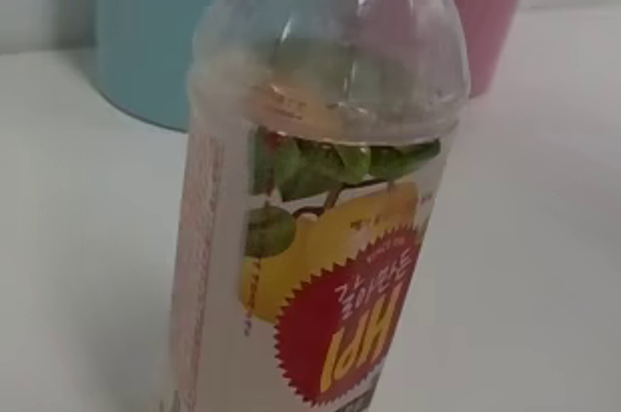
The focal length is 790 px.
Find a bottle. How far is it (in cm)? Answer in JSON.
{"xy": [323, 109], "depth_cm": 16.8}
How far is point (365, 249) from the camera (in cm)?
18.8
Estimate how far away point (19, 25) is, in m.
0.530
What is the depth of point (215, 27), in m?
0.179
